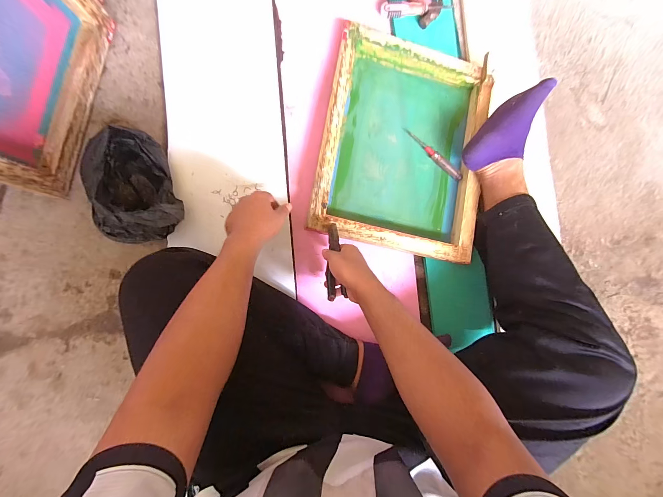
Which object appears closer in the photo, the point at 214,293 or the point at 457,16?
the point at 214,293

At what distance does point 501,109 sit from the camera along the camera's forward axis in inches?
24.58

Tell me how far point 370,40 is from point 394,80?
95 mm

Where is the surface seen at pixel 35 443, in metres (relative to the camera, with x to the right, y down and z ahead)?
(-0.519, 0.342, 0.501)

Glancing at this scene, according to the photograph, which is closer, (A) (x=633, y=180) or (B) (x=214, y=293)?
(B) (x=214, y=293)

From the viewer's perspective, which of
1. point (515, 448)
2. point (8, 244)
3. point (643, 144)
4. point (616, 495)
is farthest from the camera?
point (643, 144)

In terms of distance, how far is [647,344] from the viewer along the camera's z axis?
2.351 feet

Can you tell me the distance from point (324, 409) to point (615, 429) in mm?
767

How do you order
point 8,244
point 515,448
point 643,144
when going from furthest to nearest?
point 643,144 > point 8,244 > point 515,448

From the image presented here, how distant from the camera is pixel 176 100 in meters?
0.574

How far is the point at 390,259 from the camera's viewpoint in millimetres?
643

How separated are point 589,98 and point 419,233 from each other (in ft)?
2.012

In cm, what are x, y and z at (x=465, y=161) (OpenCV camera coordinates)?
(29.8, -19.4, 63.5)

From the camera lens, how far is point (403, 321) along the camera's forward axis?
1.295ft

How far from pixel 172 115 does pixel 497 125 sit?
2.200 ft

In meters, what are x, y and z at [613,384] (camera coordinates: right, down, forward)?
(0.410, 0.198, 0.415)

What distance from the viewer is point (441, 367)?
0.355 meters

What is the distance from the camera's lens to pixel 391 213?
633 mm

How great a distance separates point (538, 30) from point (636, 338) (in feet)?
2.723

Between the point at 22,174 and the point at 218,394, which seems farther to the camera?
the point at 22,174

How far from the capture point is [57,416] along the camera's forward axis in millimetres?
510

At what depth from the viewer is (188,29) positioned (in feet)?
1.928

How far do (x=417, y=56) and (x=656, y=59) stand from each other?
2.409ft
